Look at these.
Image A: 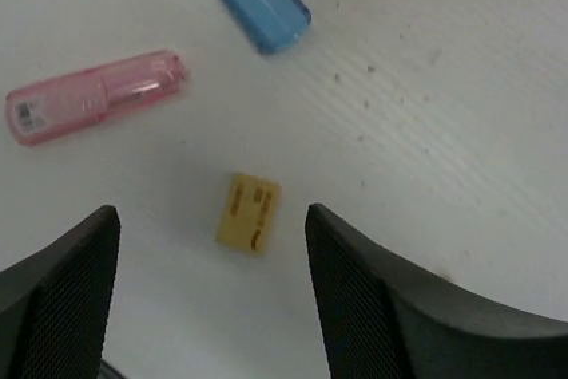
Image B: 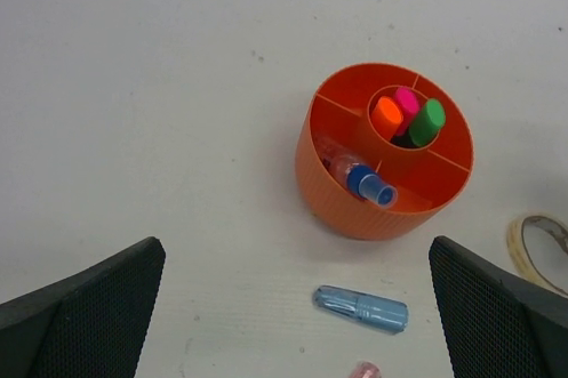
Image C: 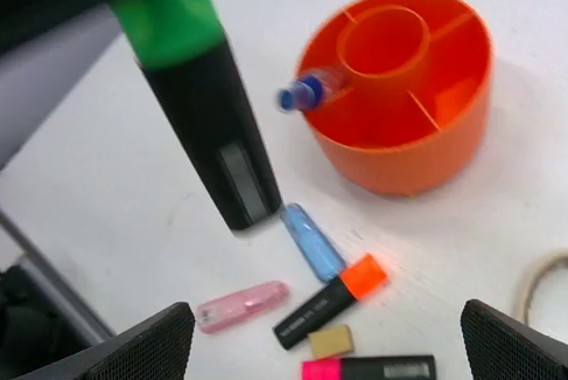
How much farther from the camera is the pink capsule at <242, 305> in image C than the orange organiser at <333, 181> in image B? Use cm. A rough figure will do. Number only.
6
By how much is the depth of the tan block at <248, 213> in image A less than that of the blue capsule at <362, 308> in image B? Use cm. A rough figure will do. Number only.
16
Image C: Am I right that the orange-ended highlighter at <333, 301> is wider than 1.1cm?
yes
